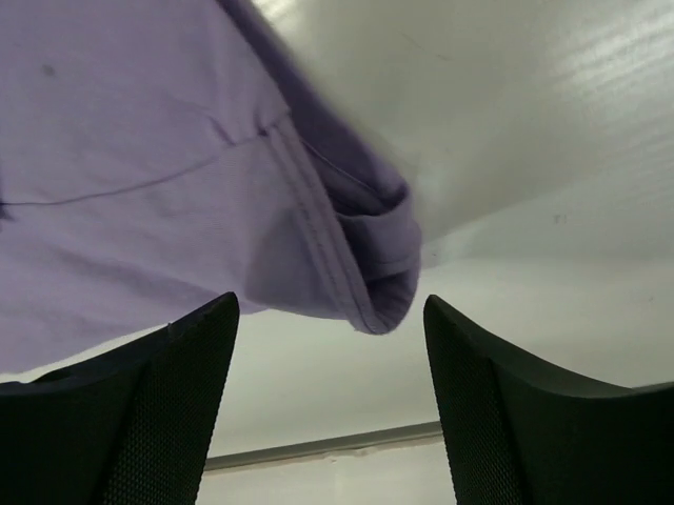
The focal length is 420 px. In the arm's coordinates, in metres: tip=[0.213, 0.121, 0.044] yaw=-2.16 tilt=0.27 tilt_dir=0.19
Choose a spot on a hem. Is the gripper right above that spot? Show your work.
Hem: at (369, 289)
Spot straight below the gripper: (339, 274)
Offset right in the image ≈ 0.011 m
Offset up in the image ≈ -0.015 m
Image right, in the arm's axes = (cos(yaw), sin(yaw)) = (cos(-2.16), sin(-2.16)) = (-0.556, -0.831)
Image up, in the arm's axes = (-sin(yaw), cos(yaw)) = (0.831, -0.556)
Move = offset right · image right + offset up · image up = 0.011 · (-0.556, -0.831) + (-0.015) · (0.831, -0.556) = (-0.019, -0.001) m
Target = tip + move = (0.213, 0.121) + (-0.019, -0.001) = (0.194, 0.120) m
Distance to move = √((-0.019)² + (-0.001)²) = 0.019 m
Lined up (within 0.02 m)? 0.019 < 0.02, so yes
